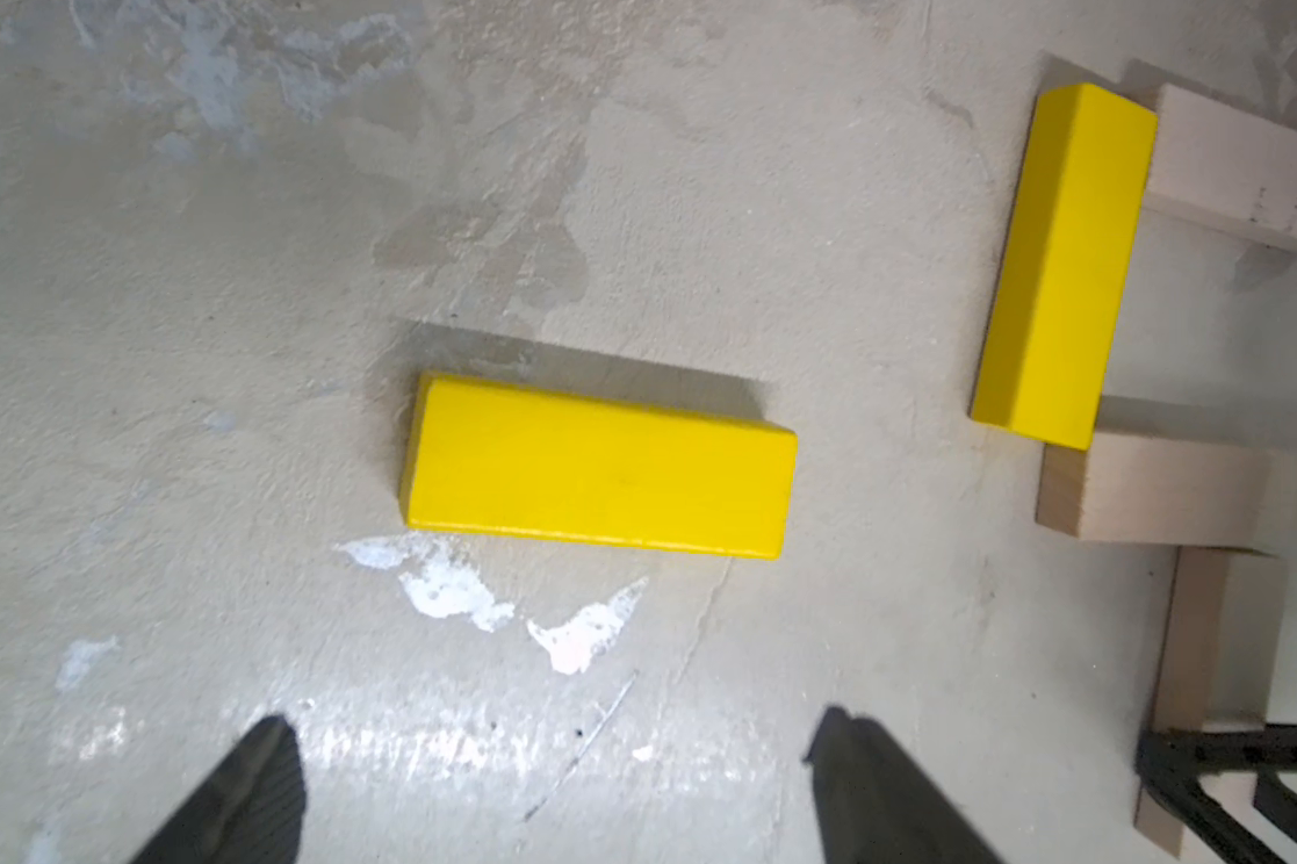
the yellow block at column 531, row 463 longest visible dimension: 90 mm
